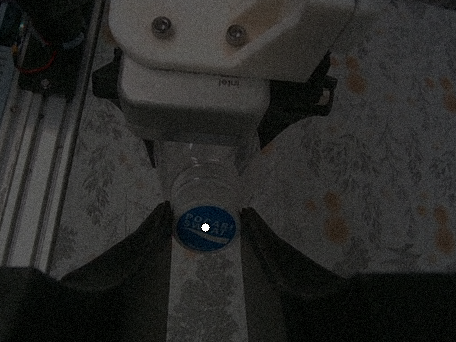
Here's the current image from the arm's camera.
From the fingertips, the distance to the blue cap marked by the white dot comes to 0.8 centimeters.
